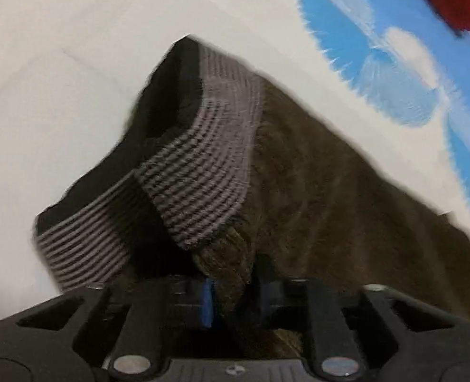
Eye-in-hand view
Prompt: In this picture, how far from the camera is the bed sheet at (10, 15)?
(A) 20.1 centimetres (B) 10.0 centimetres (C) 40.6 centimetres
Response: A

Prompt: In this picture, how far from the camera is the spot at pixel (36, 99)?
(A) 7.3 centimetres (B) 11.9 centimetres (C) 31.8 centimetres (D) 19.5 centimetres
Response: D

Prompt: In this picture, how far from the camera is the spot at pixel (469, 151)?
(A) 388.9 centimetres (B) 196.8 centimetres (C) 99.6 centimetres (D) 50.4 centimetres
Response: D

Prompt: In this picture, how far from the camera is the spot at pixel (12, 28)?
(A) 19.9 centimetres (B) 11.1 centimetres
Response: A

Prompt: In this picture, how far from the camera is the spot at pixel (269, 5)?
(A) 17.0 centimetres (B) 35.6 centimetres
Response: B

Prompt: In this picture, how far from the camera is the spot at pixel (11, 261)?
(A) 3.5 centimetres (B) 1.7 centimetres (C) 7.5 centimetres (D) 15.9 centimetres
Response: D

